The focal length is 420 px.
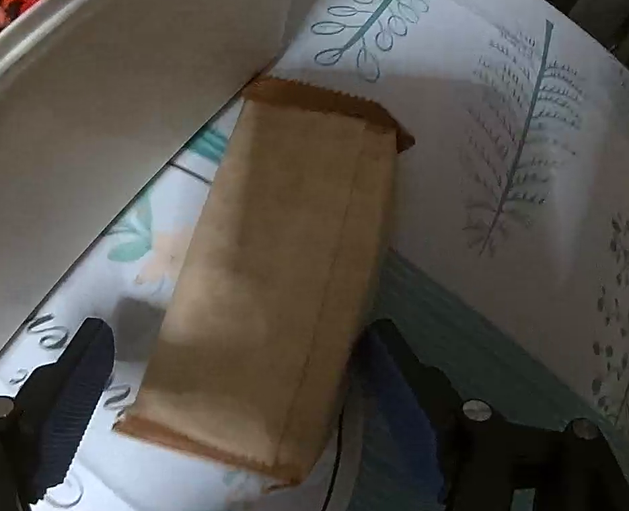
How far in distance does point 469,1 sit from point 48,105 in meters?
0.210

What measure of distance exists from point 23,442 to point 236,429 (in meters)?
0.059

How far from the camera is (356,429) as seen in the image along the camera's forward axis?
0.400 ft

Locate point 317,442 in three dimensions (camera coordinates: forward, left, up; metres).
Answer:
(0.110, -0.003, -0.053)

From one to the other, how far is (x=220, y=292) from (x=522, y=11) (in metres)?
0.224

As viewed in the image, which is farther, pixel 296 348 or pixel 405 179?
pixel 405 179

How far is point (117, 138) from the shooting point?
0.092 metres

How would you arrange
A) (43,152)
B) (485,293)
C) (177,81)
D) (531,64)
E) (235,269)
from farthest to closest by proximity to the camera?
(531,64)
(485,293)
(235,269)
(177,81)
(43,152)

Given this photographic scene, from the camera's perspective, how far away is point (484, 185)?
0.150 metres

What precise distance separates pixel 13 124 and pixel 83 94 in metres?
0.017

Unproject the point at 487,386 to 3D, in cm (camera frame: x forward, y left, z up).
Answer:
(13.1, -6.2, -4.6)

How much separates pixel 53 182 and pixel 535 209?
0.167 m

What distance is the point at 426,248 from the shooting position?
0.140 m

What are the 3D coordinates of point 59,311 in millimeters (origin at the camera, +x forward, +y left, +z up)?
(115, 81, -20)

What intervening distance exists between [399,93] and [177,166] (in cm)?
9.1

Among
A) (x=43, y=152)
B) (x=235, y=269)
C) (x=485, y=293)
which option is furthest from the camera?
(x=485, y=293)

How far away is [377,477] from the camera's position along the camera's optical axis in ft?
0.391

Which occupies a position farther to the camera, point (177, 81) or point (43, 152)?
point (177, 81)

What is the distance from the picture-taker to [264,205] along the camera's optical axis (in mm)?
124

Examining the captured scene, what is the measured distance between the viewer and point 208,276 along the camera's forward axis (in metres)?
0.117

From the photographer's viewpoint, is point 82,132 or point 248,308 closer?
point 82,132

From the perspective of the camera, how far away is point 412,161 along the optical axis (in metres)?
0.148

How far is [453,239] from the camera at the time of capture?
143 millimetres
